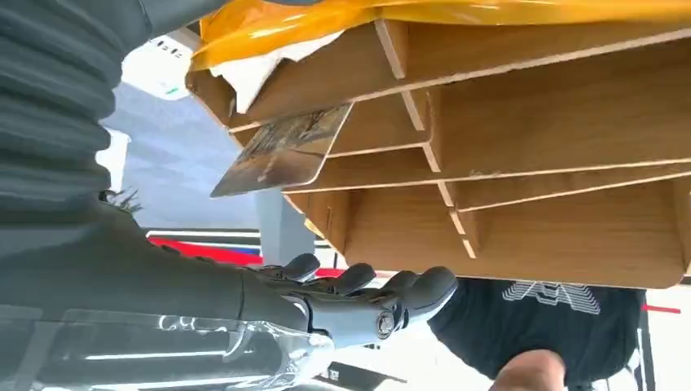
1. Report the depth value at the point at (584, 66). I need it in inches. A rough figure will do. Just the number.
6
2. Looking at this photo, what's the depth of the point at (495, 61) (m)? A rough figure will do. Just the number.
0.11
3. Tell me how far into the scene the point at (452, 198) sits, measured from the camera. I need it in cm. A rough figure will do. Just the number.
18
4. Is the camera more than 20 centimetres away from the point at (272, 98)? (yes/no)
No
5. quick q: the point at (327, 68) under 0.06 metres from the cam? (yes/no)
No
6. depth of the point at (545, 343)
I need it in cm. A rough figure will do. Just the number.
73
